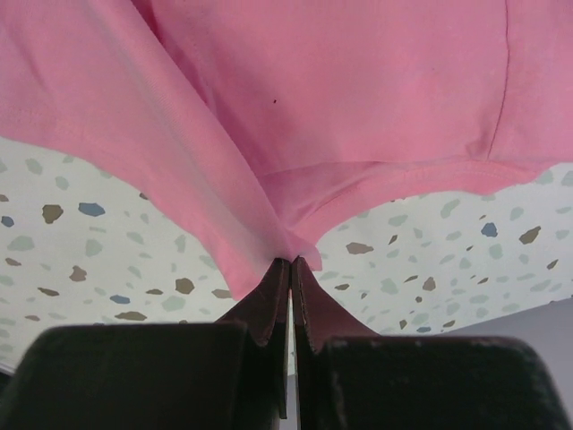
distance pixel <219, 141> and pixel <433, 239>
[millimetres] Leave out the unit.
191
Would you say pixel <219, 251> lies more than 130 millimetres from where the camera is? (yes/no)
Yes.
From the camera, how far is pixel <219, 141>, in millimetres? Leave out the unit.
162
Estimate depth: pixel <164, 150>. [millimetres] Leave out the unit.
196
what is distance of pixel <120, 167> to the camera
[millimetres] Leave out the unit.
208
